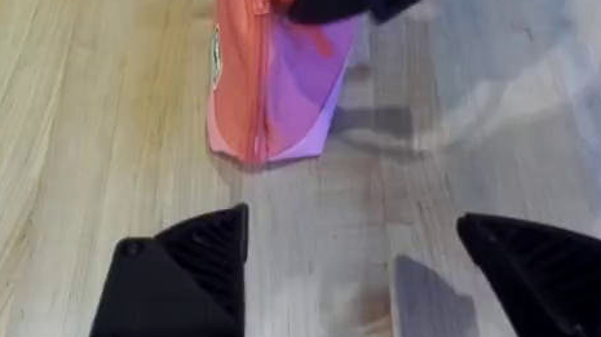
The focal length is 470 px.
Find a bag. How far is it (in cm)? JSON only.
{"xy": [278, 58], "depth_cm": 25.9}
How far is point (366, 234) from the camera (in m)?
0.298
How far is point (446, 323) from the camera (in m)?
0.276
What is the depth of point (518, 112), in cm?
32.8
